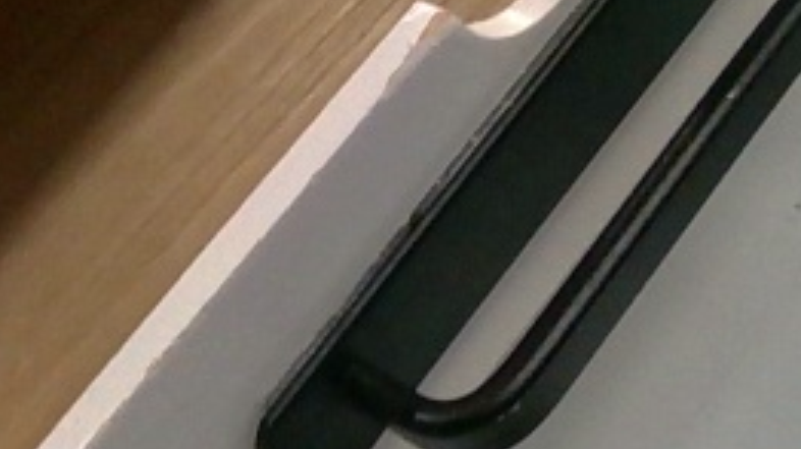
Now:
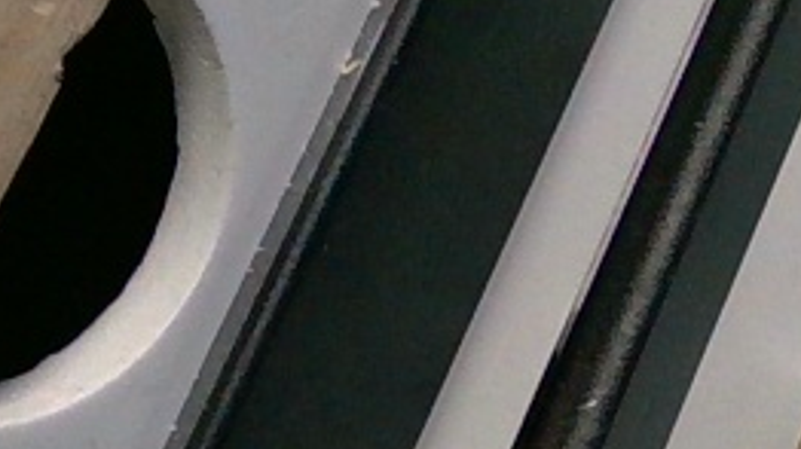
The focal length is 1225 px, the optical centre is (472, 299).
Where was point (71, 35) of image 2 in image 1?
out of view
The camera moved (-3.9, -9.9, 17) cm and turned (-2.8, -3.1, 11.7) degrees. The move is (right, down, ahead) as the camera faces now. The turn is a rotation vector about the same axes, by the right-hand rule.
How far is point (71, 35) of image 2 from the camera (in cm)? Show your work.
In image 1: out of view, so can't triangulate
Depth ~ 8.9 cm
